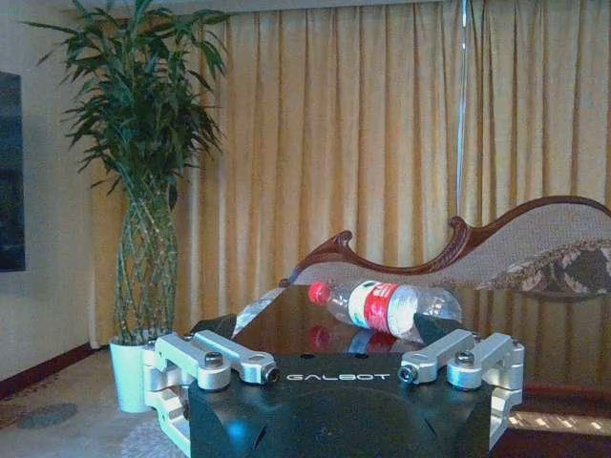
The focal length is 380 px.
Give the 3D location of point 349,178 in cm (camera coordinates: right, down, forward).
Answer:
(27.3, -35.7, 244.2)

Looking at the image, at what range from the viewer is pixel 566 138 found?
7.641 feet

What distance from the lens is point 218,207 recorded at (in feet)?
8.34

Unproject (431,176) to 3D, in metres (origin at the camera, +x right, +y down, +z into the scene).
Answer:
(0.782, -0.361, 2.382)

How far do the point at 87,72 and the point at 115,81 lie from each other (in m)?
0.30

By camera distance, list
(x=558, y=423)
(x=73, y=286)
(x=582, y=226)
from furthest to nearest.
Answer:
(x=73, y=286) > (x=582, y=226) > (x=558, y=423)

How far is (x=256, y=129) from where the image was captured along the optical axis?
8.234 ft

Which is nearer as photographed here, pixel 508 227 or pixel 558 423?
pixel 558 423

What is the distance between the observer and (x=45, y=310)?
224.8 centimetres

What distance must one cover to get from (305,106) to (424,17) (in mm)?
936

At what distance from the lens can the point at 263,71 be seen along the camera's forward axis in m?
2.49

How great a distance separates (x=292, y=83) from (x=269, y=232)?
39.31 inches

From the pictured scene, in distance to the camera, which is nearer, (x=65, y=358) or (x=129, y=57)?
(x=129, y=57)

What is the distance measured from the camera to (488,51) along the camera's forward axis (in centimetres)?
236.1

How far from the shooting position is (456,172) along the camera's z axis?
236.3cm

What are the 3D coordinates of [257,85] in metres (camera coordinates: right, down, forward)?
(-0.337, -0.991, 2.500)

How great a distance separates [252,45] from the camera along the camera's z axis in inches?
98.36

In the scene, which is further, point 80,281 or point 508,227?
point 80,281

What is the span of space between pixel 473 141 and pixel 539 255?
98.5 cm

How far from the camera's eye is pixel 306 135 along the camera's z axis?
247.9 centimetres

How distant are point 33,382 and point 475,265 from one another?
8.256 feet

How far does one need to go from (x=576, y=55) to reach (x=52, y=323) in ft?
11.95

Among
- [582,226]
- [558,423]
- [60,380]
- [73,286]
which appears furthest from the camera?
[73,286]
